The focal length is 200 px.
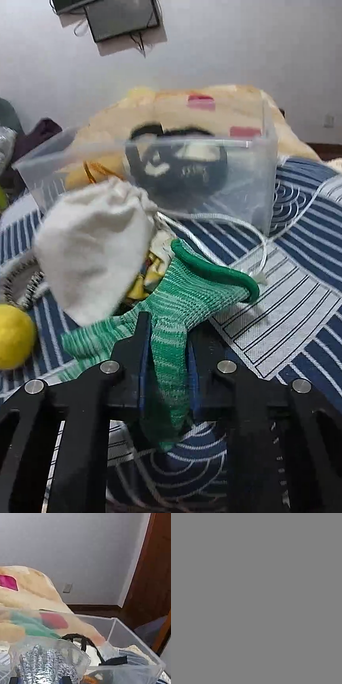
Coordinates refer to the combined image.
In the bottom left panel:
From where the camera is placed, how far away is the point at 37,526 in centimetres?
156.3

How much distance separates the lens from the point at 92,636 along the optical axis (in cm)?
40.8

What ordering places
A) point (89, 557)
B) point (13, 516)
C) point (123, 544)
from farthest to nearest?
point (123, 544)
point (89, 557)
point (13, 516)

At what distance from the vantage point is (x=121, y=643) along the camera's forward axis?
384 mm

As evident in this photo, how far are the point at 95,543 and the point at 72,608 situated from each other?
746 millimetres

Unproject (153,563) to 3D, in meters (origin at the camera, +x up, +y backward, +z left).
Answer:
(0.418, -2.204, -0.793)

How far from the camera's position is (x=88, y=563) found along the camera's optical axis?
2.075 meters

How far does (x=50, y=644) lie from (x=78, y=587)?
1985 millimetres

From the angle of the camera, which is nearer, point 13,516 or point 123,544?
point 13,516

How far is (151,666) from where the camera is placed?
0.268m

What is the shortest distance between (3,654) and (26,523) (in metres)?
1.426

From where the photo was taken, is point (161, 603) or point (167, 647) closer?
point (167, 647)

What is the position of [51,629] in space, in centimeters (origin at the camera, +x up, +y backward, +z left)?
(-5.8, -36.7, 6.3)

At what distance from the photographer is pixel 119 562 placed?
234.9 cm

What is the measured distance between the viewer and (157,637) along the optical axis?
1441mm

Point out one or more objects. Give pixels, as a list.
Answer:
- clear box [125,634]

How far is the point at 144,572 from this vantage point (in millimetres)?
2304

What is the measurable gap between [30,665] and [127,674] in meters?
0.168
